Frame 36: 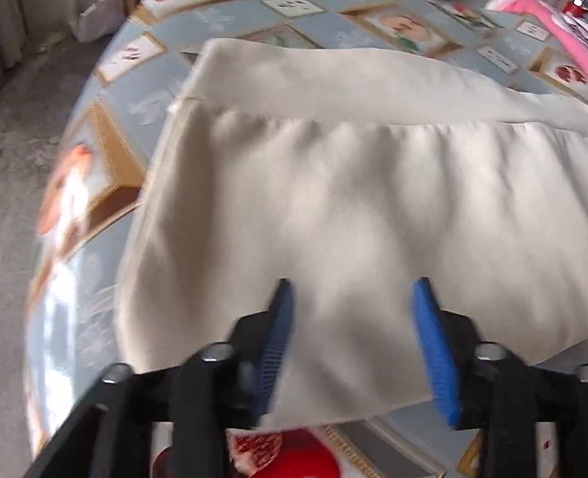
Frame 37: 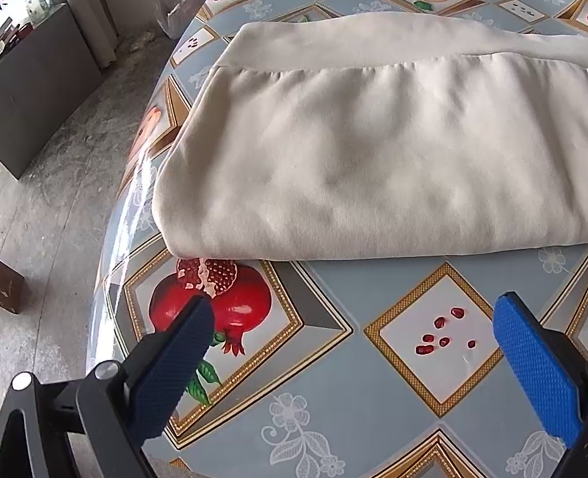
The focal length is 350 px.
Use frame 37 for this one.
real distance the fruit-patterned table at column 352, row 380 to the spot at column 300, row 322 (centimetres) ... 4.9
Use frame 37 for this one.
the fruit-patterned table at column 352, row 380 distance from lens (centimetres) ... 19.3
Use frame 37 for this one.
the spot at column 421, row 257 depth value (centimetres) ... 21.8
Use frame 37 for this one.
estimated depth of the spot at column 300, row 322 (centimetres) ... 21.5
